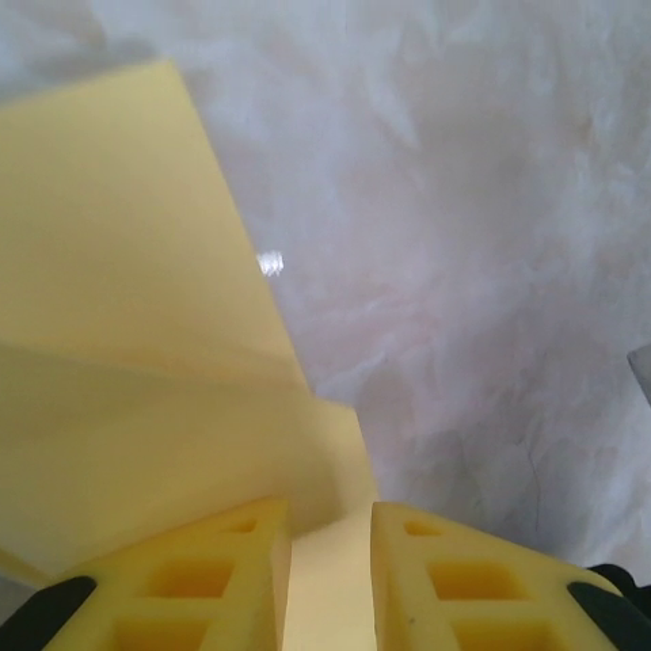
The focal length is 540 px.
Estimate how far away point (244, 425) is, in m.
0.100
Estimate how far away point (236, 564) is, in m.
0.068
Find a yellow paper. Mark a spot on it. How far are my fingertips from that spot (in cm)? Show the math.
Where the fingertips would meet: at (333, 524), depth ≈ 9.4 cm
Yellow paper: at (73, 227), depth ≈ 7.9 cm
Ahead = object depth - fingertip depth = 7.9 - 9.4 = -1.5 cm
Right of the fingertips ≈ -3.9 cm
Down from the fingertips ≈ -5.0 cm
Straight-line distance = √(ahead² + right² + down²) = √((-1.5)² + (-3.9)² + (-5.0)²) = 6.5 cm
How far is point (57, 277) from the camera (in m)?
0.079
